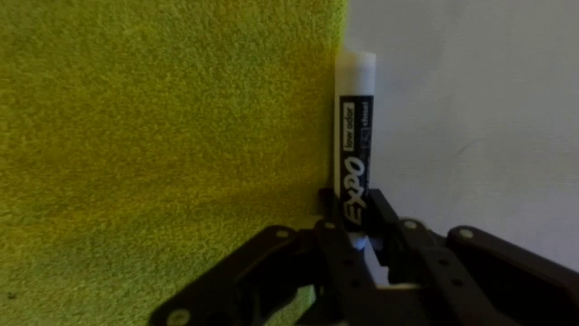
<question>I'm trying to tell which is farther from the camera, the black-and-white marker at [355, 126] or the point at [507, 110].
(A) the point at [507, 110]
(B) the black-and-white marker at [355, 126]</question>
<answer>A</answer>
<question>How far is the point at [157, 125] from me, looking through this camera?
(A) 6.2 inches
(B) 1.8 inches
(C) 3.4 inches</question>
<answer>A</answer>
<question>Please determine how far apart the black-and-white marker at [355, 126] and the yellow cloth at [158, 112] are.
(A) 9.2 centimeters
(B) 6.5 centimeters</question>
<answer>A</answer>
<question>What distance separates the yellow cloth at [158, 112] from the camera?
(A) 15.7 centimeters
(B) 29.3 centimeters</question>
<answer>A</answer>
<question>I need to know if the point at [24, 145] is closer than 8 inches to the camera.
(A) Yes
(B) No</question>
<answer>A</answer>
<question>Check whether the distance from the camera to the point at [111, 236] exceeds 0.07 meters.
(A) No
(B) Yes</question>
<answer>B</answer>
